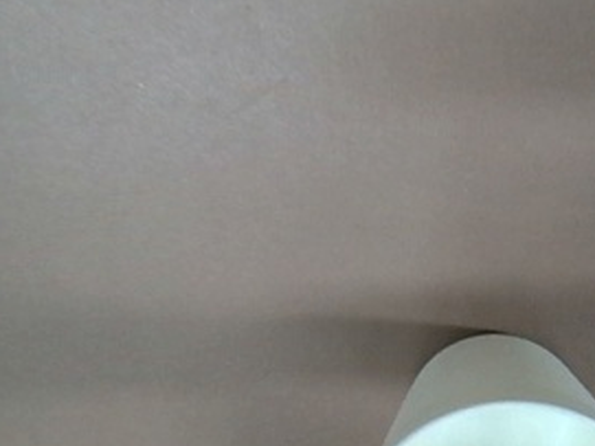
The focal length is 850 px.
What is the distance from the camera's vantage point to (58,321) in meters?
0.296

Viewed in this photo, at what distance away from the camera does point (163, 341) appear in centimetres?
29.1

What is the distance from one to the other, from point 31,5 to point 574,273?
190mm

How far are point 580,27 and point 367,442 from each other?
0.495 ft

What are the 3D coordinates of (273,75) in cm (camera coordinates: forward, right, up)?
(26.8, -0.7, 4.6)

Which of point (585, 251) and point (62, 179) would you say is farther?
point (62, 179)

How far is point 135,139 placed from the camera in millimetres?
280

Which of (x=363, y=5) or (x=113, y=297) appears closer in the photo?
(x=363, y=5)

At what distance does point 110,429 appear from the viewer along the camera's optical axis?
300mm

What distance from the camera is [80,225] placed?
0.945 feet

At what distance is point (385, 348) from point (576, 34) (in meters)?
0.116

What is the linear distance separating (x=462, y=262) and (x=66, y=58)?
0.141 metres

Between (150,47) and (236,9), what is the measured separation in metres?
0.030

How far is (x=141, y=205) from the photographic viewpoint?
11.16 inches

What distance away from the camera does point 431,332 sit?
27.5 centimetres

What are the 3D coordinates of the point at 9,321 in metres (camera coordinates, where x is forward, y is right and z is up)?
(0.299, -0.097, -0.034)

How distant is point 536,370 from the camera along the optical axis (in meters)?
0.227

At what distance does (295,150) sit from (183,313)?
2.63 inches

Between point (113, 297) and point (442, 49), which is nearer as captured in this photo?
point (442, 49)

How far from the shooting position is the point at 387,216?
0.886ft

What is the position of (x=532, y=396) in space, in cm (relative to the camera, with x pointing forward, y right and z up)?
(19.6, 5.6, -4.1)
